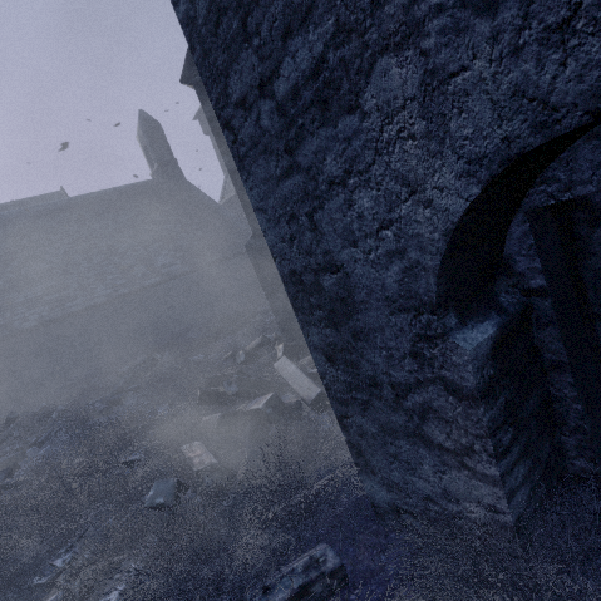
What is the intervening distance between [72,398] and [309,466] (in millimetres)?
9665

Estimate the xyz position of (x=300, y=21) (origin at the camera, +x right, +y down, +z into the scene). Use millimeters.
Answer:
(1, -1107, 1653)

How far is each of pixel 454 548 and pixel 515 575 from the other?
0.31 metres

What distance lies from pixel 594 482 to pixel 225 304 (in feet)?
62.2

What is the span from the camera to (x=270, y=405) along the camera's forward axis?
4037 millimetres

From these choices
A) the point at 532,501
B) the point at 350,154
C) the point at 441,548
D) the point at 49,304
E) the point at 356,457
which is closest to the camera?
the point at 350,154

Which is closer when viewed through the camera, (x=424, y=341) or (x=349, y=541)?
(x=424, y=341)

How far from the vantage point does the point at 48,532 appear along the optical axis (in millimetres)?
3715

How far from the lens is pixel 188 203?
23588mm

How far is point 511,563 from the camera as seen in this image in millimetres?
1704

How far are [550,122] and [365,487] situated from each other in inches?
92.4

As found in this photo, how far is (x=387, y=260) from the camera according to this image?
1752 mm

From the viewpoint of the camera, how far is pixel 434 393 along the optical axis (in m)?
1.82

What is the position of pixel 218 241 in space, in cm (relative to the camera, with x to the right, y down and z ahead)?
(-425, -303, 2118)

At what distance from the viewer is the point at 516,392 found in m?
1.78

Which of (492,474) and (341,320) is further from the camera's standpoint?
(341,320)

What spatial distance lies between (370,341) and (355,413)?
60cm

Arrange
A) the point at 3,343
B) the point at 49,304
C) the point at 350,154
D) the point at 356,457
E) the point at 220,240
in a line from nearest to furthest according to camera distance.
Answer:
the point at 350,154 → the point at 356,457 → the point at 3,343 → the point at 49,304 → the point at 220,240

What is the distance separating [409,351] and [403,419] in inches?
17.5

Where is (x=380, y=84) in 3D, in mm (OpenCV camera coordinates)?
(288, -768, 1470)

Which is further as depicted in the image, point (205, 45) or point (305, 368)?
point (305, 368)

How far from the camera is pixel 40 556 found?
3574mm

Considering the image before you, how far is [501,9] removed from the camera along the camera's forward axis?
3.62 ft
